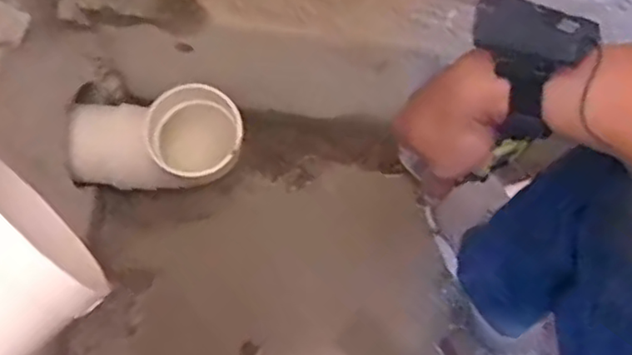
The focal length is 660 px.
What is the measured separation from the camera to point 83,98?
3.078ft

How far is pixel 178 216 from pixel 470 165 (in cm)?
61.9

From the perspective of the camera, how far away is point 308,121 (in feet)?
3.172

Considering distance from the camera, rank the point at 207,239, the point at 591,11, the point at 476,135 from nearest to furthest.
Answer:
the point at 476,135 < the point at 591,11 < the point at 207,239

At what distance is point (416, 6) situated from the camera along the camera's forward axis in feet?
2.560

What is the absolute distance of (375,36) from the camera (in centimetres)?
80.8

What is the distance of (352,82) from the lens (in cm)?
93.0

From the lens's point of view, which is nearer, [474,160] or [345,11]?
[474,160]

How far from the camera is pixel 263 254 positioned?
41.37 inches

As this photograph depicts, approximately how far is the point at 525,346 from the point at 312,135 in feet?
1.390

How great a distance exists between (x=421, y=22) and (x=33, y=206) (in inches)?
21.13

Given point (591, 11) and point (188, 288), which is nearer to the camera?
point (591, 11)

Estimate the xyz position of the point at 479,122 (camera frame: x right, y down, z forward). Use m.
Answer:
(0.112, -0.038, 0.455)

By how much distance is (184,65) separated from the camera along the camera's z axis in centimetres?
88.7

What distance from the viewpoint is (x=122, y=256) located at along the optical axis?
0.982 metres

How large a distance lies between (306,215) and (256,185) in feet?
0.312

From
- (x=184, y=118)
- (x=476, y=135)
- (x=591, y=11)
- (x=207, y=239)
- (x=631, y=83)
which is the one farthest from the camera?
(x=207, y=239)

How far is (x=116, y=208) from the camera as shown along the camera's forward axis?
3.159ft

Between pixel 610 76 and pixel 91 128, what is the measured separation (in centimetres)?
68.2

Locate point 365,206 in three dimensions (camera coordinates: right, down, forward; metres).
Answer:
(0.078, 0.046, 1.032)

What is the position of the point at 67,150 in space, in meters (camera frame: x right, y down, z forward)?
(-0.324, -0.035, 0.854)

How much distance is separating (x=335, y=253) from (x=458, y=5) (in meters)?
0.452

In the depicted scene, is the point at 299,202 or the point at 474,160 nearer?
the point at 474,160
